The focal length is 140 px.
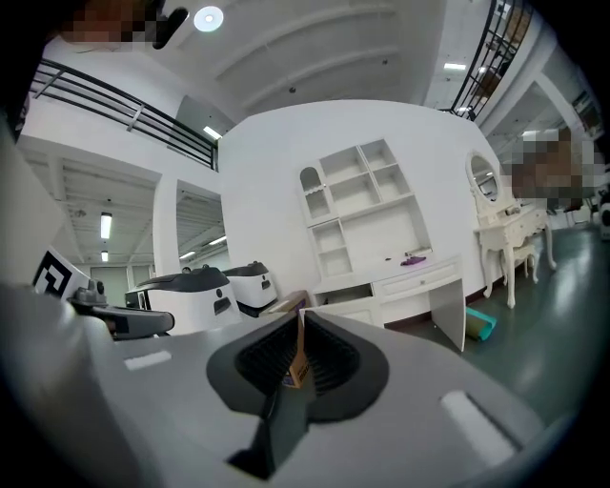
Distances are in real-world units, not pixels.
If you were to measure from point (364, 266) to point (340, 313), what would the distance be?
33.36 inches

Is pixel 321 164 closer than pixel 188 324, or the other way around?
pixel 188 324

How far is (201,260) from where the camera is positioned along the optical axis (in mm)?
4931

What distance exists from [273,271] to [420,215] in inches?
63.54

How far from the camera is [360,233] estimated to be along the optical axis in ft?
4.521

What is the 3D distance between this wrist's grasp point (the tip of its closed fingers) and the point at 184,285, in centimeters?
75.4

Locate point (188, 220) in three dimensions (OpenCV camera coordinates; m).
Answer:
(-2.809, -0.524, 2.976)

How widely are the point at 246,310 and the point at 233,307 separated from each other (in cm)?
31.9

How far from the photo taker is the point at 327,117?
152.9cm

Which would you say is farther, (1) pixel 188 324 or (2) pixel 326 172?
(2) pixel 326 172

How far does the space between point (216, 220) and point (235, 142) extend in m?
2.179

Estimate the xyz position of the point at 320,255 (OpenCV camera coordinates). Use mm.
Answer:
(168, 130, 1316)

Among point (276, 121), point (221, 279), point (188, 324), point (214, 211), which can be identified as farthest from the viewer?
point (214, 211)

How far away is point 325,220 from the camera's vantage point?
124.9 centimetres

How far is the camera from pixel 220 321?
66.7 centimetres

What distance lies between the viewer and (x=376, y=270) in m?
1.042

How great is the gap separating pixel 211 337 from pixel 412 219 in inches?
62.29

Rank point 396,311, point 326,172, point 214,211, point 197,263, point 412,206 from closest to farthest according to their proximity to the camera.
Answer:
point 412,206, point 396,311, point 326,172, point 214,211, point 197,263

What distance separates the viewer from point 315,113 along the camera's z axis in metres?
1.592

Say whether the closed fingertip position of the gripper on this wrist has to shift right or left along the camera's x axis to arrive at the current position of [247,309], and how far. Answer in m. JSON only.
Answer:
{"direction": "left", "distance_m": 0.462}

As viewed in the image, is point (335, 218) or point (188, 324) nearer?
point (188, 324)

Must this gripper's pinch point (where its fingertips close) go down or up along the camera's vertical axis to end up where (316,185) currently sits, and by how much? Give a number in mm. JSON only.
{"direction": "up", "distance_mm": 593}

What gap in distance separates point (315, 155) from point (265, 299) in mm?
1657

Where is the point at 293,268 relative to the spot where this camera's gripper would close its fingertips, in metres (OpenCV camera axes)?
(-0.099, 0.243, 1.481)

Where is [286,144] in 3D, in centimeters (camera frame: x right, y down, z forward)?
(-21.6, -130.7, 170.5)

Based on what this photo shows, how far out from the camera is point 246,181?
6.281ft

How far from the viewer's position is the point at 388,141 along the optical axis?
1079mm
